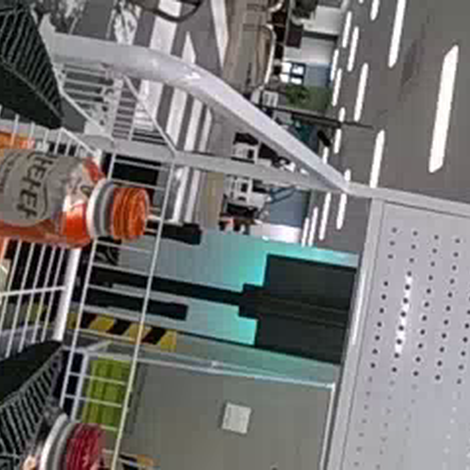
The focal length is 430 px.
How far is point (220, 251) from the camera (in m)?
2.189
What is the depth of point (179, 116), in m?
4.748
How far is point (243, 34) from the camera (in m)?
7.772
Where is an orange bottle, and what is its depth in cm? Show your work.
Location: (28, 194)
Edge pixels: (37, 242), (52, 155)
Size in the image = sqrt((52 - 37)^2 + (242 - 155)^2) = 88 px
Physical size: about 5.8 cm
Distance = focal length * physical size / size in the image = 430 * 5.8 / 88 = 28.3 cm
